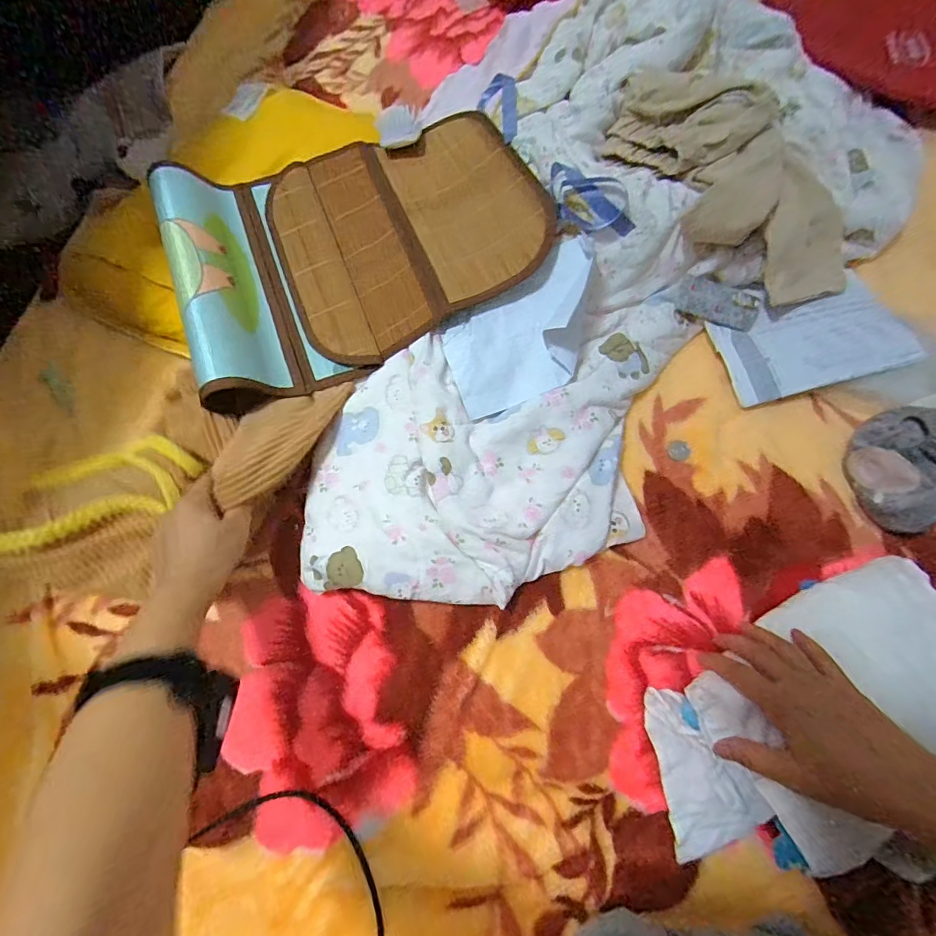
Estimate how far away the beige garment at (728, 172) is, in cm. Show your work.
Edges: (635, 74), (845, 288)
Actual size ≈ 34.2 cm
Size in the image = √((845 − 635)² + (288 − 74)²) = 300 px
Focal length ≈ 470 px
Distance = focal length × actual size / size in the image = 470 × 34.2 / 300 = 53.6 cm
